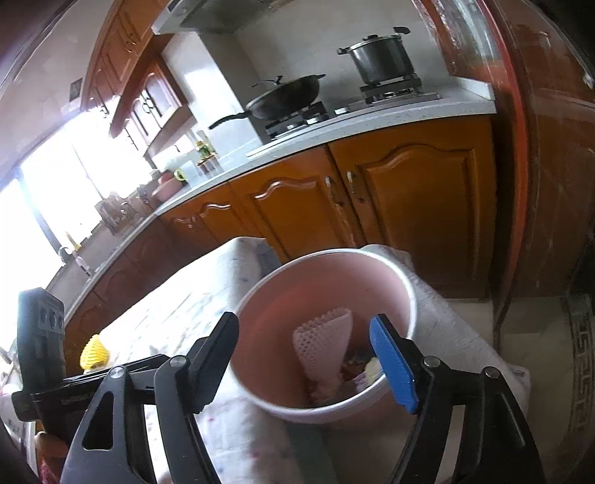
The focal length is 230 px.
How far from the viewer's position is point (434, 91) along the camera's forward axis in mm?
498

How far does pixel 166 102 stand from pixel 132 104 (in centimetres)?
47.0

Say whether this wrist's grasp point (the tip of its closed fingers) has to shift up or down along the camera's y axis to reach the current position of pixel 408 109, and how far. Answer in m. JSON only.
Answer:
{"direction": "up", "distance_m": 0.380}

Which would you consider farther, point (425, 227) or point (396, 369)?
point (425, 227)

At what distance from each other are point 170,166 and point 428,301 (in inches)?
90.72

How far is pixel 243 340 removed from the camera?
0.26 metres

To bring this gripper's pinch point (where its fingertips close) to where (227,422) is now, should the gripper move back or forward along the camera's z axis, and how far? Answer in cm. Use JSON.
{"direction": "forward", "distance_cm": 5.5}

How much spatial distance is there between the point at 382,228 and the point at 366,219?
0.06 metres

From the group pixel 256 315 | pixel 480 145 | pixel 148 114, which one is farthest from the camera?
pixel 148 114

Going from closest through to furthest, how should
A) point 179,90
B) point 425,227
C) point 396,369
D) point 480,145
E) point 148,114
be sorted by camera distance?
point 396,369
point 480,145
point 425,227
point 179,90
point 148,114

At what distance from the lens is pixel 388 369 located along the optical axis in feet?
0.29

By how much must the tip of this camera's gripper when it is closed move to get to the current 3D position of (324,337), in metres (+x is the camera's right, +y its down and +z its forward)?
(0.032, 0.081, 0.188)

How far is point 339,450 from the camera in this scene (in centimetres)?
24.7

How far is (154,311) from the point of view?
1.490 ft

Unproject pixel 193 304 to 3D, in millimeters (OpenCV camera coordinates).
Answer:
(-204, 92, 389)

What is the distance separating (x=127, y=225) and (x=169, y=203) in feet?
2.17

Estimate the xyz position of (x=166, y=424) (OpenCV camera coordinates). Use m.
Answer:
(-0.040, 0.049, 0.044)

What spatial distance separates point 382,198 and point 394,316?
46.2 cm

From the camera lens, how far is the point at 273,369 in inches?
10.97

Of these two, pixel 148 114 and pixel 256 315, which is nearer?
pixel 256 315

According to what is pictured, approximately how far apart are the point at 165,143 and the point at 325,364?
2171 millimetres

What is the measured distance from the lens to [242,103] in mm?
901

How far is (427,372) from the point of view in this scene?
2.66 inches

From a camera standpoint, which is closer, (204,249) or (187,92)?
(187,92)

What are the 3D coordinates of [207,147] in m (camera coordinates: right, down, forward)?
(-0.680, -0.776, 1.425)

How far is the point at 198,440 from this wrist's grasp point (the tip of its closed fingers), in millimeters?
91

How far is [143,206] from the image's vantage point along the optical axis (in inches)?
62.75
